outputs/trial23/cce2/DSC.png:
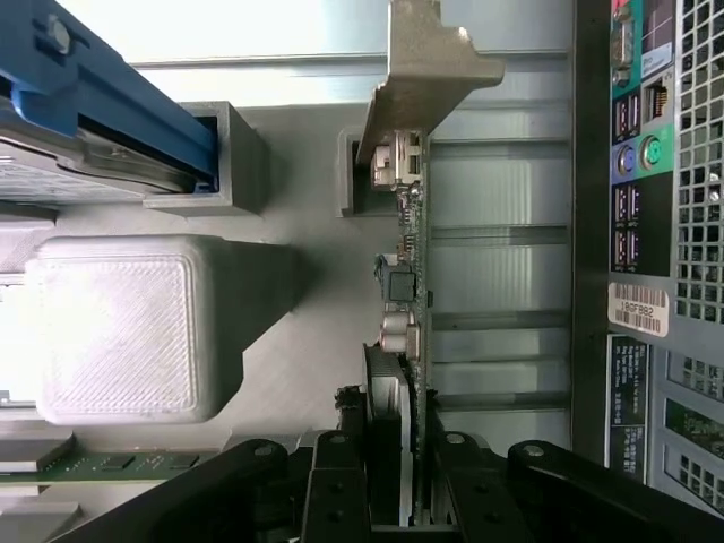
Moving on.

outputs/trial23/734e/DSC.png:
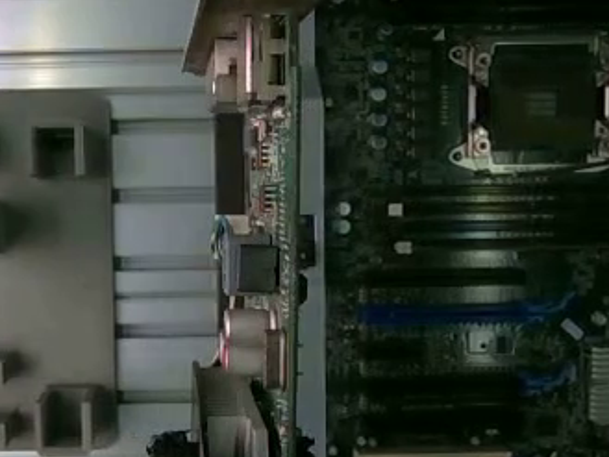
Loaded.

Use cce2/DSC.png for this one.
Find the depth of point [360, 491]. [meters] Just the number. 0.084
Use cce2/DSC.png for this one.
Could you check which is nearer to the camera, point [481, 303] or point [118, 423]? point [118, 423]
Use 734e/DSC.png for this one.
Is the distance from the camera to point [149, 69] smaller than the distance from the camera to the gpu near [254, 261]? No.
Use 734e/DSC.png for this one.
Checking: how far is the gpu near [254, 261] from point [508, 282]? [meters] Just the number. 0.314
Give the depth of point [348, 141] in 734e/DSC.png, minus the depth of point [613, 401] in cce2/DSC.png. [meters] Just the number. 0.218
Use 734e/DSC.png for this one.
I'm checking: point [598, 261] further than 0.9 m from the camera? No.
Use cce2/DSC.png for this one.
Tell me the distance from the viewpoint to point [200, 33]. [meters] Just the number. 0.202
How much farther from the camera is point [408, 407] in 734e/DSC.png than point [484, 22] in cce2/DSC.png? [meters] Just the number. 0.226
